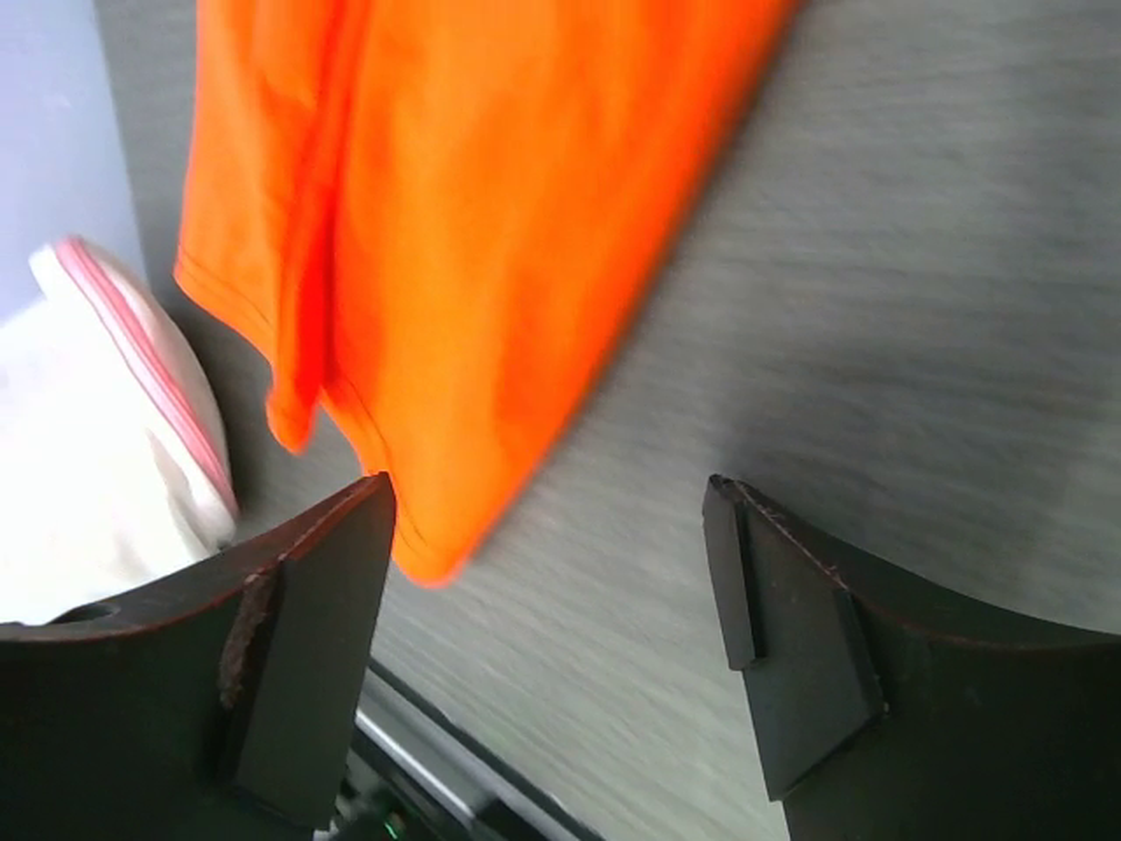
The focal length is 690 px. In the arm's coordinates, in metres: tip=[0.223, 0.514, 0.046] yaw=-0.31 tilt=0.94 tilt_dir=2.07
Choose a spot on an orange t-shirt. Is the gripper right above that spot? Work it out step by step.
Orange t-shirt: at (442, 193)
Where the gripper would land: (628, 472)
Error right in the image ≈ -0.051 m
Error up in the image ≈ 0.065 m
Image right, in the arm's axes = (cos(yaw), sin(yaw)) = (cos(-0.31), sin(-0.31)) = (0.952, -0.305)
Image up, in the arm's axes = (-sin(yaw), cos(yaw)) = (0.305, 0.952)
Move = error right · image right + error up · image up = -0.051 · (0.952, -0.305) + 0.065 · (0.305, 0.952) = (-0.029, 0.077) m
New position = tip + move = (0.223, 0.514) + (-0.029, 0.077) = (0.194, 0.591) m
Distance to move = √((-0.029)² + 0.077²) = 0.082 m
Lined up (within 0.02 m)? 0.082 ≥ 0.02, so no
